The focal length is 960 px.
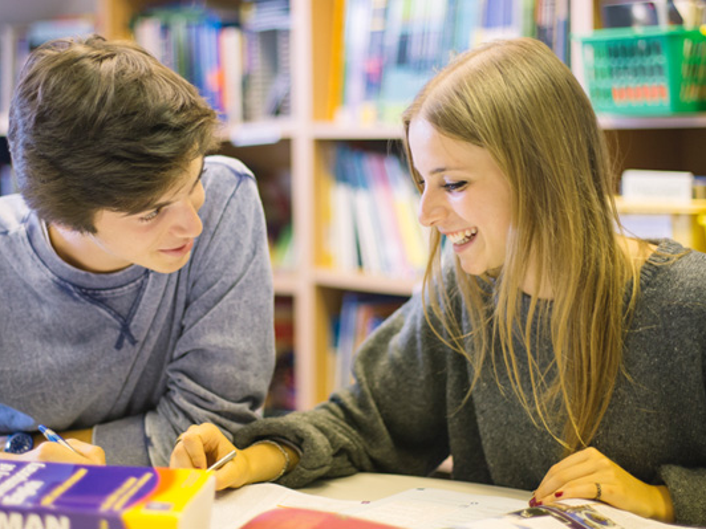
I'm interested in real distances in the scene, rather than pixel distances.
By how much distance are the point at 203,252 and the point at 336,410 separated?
28 cm

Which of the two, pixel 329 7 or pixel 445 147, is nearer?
pixel 445 147

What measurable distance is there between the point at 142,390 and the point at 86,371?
0.30 feet

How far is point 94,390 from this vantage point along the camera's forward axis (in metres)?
1.26

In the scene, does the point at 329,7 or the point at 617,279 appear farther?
the point at 329,7

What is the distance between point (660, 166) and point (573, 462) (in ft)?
4.08

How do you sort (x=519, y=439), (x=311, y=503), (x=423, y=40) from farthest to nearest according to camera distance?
1. (x=423, y=40)
2. (x=519, y=439)
3. (x=311, y=503)

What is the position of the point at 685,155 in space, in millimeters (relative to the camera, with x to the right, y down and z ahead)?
(737, -241, 2140)

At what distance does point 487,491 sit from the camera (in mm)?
1111

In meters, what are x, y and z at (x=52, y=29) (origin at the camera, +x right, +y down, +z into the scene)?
(-0.96, -0.75, 3.02)

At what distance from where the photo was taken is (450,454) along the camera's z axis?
1335 millimetres

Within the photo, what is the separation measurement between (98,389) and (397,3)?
129 cm

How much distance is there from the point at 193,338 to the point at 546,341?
46 cm

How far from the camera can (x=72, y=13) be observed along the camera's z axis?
3.30 metres

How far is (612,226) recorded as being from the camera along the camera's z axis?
3.71 feet

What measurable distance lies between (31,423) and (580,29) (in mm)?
1285

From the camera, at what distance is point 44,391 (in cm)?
125

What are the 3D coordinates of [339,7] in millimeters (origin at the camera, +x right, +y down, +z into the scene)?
(-35, -645, 2393)

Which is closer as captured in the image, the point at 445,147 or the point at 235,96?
the point at 445,147

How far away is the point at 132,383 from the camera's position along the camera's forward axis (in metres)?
1.30

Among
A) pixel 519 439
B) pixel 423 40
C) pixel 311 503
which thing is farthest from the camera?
pixel 423 40

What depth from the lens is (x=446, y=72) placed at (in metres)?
1.16

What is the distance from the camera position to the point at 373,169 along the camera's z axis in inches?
92.5
